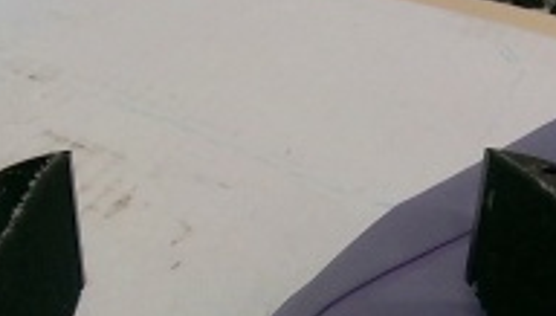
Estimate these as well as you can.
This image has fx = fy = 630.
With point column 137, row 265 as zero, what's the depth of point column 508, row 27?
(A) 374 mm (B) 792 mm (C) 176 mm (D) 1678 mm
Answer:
C
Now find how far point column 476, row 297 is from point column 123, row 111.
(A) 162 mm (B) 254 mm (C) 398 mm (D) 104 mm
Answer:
B
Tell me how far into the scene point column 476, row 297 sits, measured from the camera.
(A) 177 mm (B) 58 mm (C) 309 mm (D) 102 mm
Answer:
D
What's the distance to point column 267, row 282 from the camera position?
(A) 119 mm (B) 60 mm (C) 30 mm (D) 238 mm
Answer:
D
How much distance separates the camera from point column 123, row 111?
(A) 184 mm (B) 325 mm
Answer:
B
